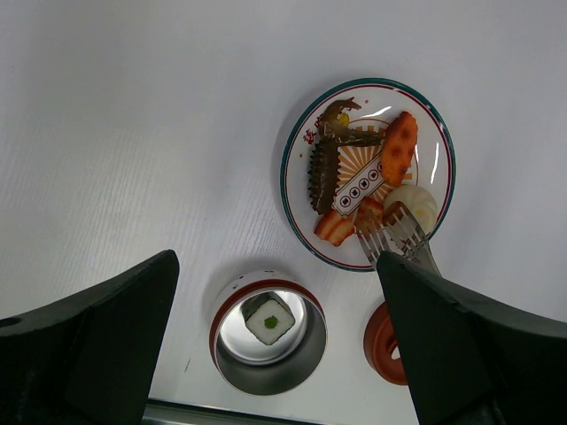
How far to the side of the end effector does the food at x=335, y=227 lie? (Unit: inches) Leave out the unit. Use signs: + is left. -2.1
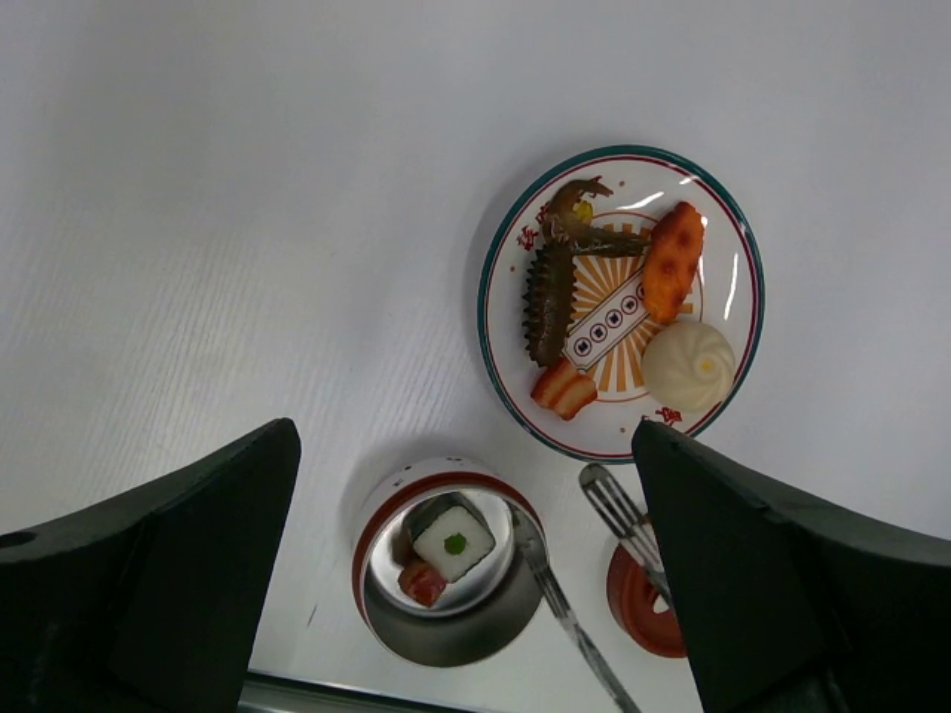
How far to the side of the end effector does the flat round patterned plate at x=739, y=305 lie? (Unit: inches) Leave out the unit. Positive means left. -7.0
